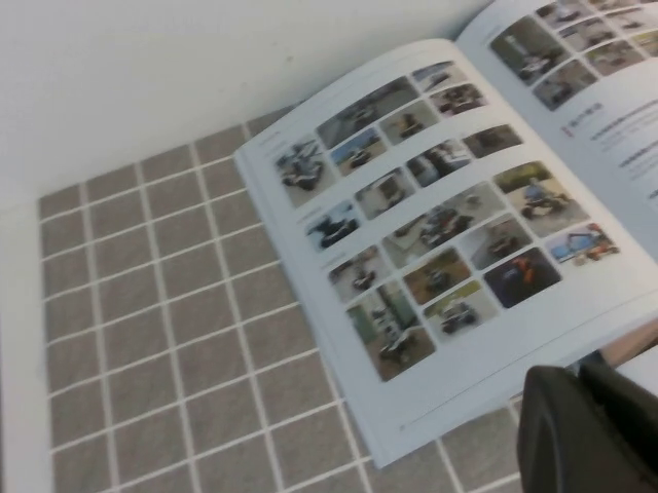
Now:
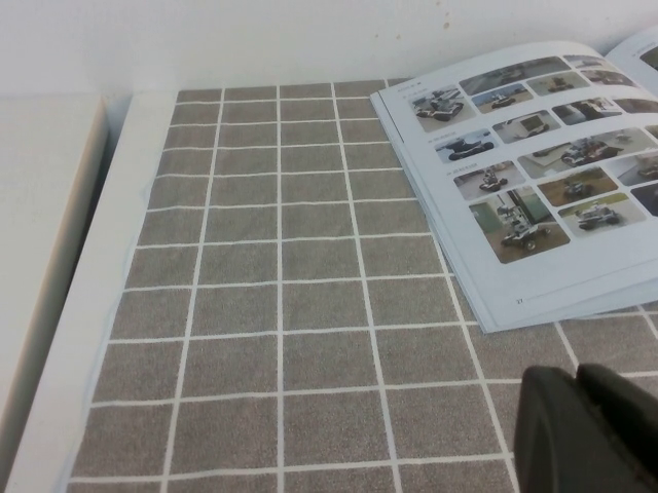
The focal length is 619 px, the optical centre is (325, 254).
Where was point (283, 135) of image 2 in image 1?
[157, 241]
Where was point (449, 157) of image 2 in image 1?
[320, 244]
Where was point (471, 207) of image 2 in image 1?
[348, 312]
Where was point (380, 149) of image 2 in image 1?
[255, 237]
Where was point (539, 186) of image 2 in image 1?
[403, 279]
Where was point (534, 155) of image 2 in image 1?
[395, 235]
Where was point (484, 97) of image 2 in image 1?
[342, 151]
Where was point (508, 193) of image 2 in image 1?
[378, 291]
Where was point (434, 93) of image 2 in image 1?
[294, 148]
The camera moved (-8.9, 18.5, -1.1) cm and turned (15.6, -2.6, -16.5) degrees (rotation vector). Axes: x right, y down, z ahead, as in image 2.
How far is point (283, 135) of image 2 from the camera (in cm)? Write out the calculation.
Same point in image 1: (157, 241)
Lens distortion: small
With the camera's turn undone = (157, 241) rotated by (-15.6, 2.6, 16.5) degrees = (170, 365)
Shift in y = 365 - 135 = 230 px
Pixels from centre = 365 - 254 = 111 px
Depth = (focal length * move down - pixels from centre * move ahead) / shift = (619 * 18.5 - 111 * (-1.1)) / 230 = (11451.5 - (-122.1)) / 230 = 11573.6 / 230 = 50.3 cm
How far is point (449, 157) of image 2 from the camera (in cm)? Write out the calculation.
Same point in image 1: (320, 244)
Lens distortion: small
With the camera's turn undone = (320, 244) rotated by (-15.6, 2.6, 16.5) degrees = (327, 417)
Shift in y = 417 - 157 = 260 px
Pixels from centre = 417 - 254 = 163 px
Depth = (focal length * move down - pixels from centre * move ahead) / shift = (619 * 18.5 - 163 * (-1.1)) / 260 = (11451.5 - (-179.3)) / 260 = 11630.8 / 260 = 44.7 cm
